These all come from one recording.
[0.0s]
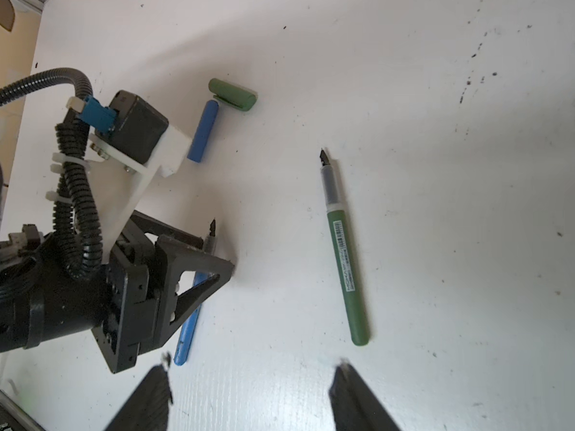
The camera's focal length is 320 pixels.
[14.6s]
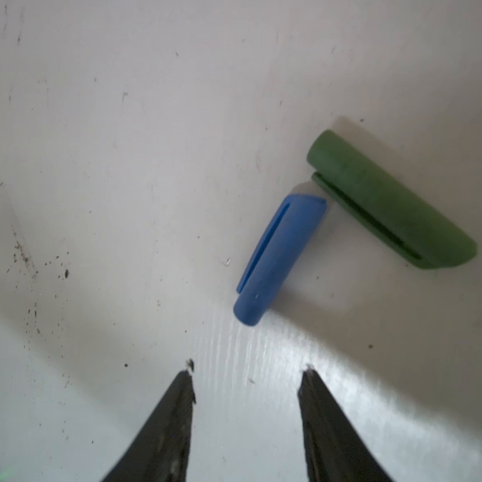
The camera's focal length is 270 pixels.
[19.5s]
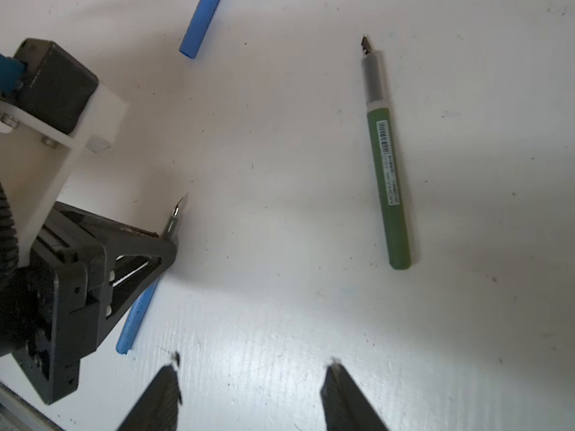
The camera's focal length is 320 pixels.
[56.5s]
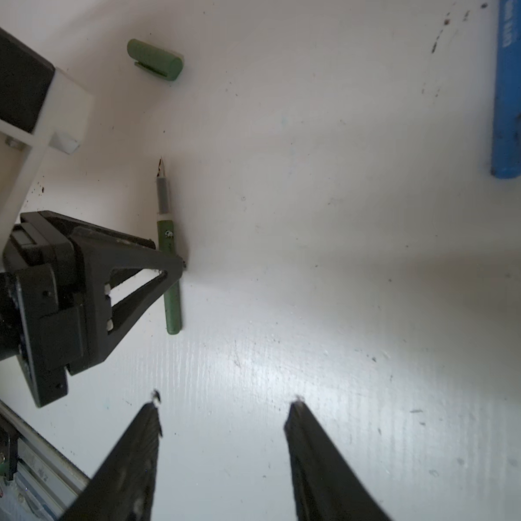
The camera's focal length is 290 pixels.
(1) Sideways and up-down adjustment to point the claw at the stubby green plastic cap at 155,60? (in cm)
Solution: 5 centimetres left, 11 centimetres up
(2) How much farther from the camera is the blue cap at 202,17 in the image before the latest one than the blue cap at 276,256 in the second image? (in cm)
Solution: 14 centimetres
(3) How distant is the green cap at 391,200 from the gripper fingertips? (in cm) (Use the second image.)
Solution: 8 centimetres
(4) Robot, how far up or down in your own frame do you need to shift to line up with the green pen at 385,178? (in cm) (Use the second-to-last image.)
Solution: 2 centimetres up
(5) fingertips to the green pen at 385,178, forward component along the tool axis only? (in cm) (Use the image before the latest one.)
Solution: 9 centimetres
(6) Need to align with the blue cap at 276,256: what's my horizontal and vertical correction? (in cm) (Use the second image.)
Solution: 1 centimetre right, 3 centimetres up
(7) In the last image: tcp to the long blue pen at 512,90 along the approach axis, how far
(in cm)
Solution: 6 centimetres
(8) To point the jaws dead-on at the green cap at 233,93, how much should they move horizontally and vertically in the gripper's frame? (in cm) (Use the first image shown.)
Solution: 1 centimetre left, 3 centimetres up
